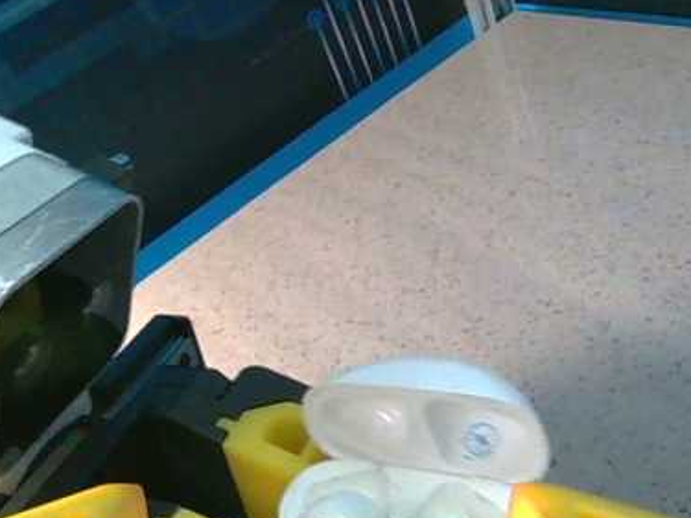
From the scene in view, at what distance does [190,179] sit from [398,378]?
0.607m

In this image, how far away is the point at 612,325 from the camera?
419 millimetres

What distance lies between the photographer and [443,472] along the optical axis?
137 millimetres

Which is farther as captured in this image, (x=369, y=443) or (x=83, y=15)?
(x=83, y=15)

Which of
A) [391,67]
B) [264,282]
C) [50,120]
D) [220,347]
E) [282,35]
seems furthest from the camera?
[391,67]

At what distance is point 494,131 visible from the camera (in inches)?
24.33

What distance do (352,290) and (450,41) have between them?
40.7 centimetres

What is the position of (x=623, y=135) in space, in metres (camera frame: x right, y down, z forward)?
(0.209, -0.093, 0.549)

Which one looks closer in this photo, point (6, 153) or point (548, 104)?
point (6, 153)

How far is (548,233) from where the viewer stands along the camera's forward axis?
49.7 centimetres

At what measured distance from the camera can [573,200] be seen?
51.4 cm

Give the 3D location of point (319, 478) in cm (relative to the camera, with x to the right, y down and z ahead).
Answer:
(-0.5, 4.3, 14.0)

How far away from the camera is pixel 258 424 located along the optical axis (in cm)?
15.8

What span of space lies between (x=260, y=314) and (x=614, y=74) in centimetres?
36.1

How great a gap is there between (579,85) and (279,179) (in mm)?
289

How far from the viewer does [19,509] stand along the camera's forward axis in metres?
0.139

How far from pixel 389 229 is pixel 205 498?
0.414 meters

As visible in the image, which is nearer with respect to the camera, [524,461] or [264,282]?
[524,461]

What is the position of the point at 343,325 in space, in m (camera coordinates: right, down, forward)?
(-0.002, 0.046, 0.499)

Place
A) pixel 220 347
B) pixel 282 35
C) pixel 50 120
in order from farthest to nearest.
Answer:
pixel 282 35
pixel 50 120
pixel 220 347

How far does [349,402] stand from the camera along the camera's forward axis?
0.143 meters

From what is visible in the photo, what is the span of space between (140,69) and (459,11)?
15.29 inches

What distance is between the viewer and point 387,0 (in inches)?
30.41
